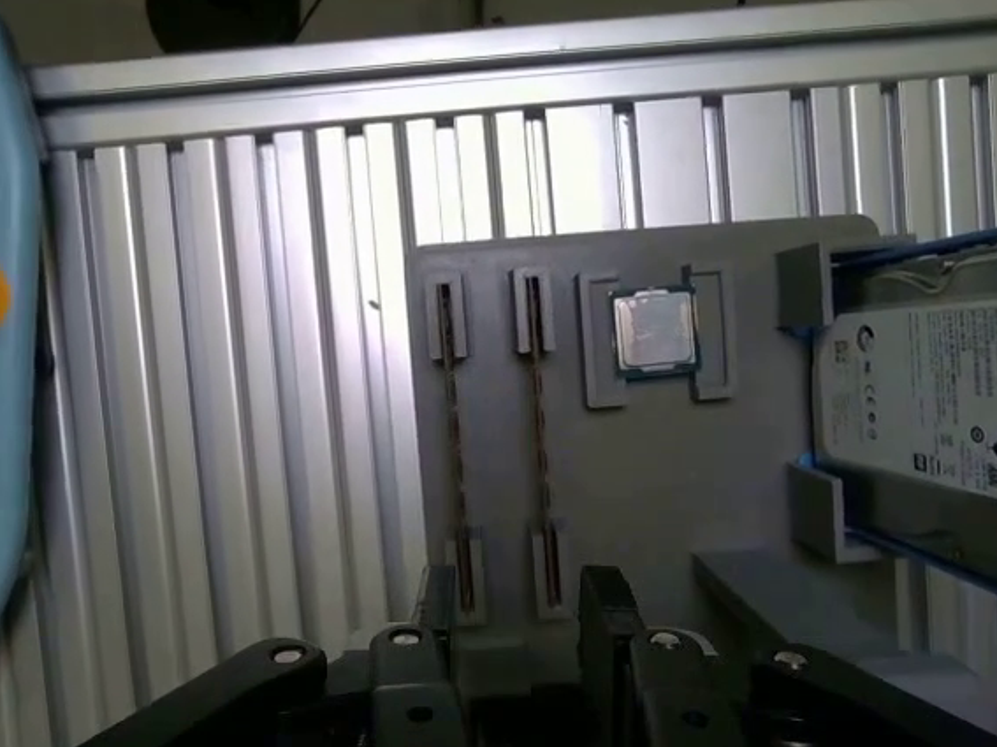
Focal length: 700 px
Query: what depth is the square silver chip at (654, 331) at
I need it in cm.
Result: Around 29.0 centimetres
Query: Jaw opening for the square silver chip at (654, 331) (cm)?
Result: Around 3.3 centimetres
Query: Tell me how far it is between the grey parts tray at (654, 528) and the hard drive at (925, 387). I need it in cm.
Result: Around 12.1 centimetres
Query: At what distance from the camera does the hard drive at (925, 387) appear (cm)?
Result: Around 22.8 centimetres
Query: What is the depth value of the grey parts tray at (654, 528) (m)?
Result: Around 0.305 metres
